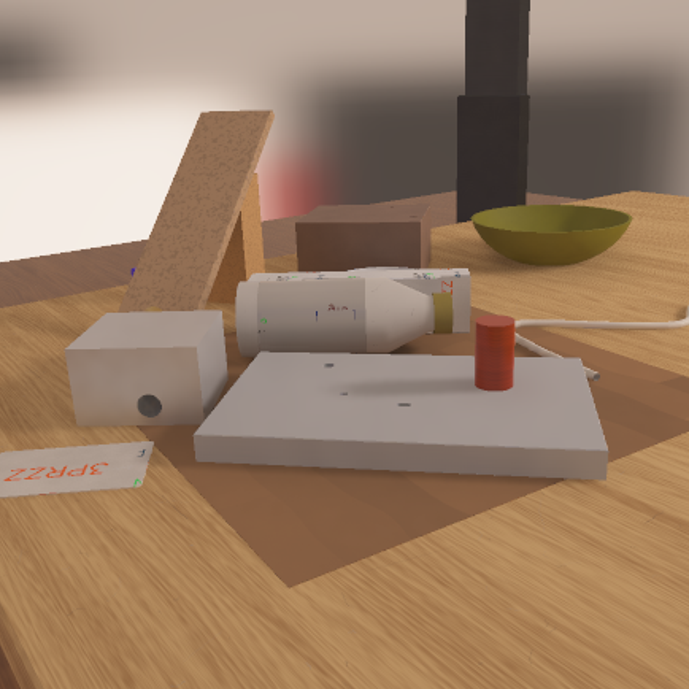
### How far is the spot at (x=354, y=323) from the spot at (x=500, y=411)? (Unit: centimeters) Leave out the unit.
15.0

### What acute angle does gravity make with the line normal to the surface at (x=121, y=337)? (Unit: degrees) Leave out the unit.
0

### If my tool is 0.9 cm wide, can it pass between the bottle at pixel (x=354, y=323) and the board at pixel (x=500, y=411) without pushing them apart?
yes

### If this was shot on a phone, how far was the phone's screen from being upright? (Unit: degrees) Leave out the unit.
19

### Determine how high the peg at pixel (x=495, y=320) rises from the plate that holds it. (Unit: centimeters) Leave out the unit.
4.0

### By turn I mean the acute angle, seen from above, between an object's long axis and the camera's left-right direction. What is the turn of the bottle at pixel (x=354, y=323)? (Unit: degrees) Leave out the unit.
1

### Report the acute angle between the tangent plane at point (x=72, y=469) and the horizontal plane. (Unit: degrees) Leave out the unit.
0

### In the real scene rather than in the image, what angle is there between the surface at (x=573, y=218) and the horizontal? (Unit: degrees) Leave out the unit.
58

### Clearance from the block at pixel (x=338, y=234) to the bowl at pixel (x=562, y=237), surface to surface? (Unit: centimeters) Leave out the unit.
4.2

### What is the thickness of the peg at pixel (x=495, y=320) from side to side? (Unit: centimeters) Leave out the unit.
2.3

